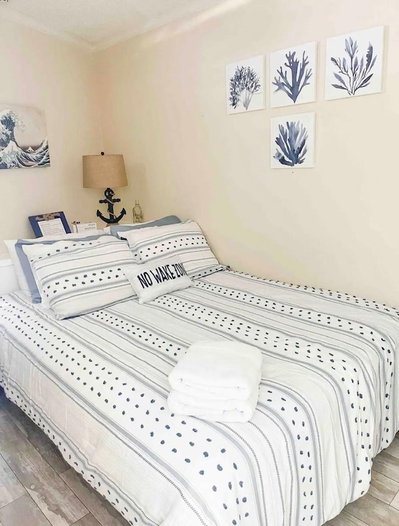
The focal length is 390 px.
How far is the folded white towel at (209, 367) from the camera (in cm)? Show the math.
Opposite edges: (170, 373), (261, 379)
Actual size ≈ 28.9 cm
Size in pixels = sqrt((261 - 170)^2 + (379 - 373)^2) = 91 px
Depth = focal length * actual size / size in pixels = 390 * 28.9 / 91 = 123.9 cm
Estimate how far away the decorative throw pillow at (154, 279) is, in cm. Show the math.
Opposite edges: (131, 287), (184, 268)
Actual size ≈ 32.3 cm
Size in pixels = sqrt((184 - 131)^2 + (287 - 268)^2) = 56 px
Depth = focal length * actual size / size in pixels = 390 * 32.3 / 56 = 224.9 cm
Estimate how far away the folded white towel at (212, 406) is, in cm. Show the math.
Opposite edges: (167, 405), (256, 407)
Actual size ≈ 26.7 cm
Size in pixels = sqrt((256 - 167)^2 + (407 - 405)^2) = 89 px
Depth = focal length * actual size / size in pixels = 390 * 26.7 / 89 = 117.0 cm
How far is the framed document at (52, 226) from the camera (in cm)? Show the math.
Opposite edges: (31, 227), (67, 222)
Actual size ≈ 26.8 cm
Size in pixels = sqrt((67 - 31)^2 + (227 - 222)^2) = 36 px
Depth = focal length * actual size / size in pixels = 390 * 26.8 / 36 = 290.3 cm
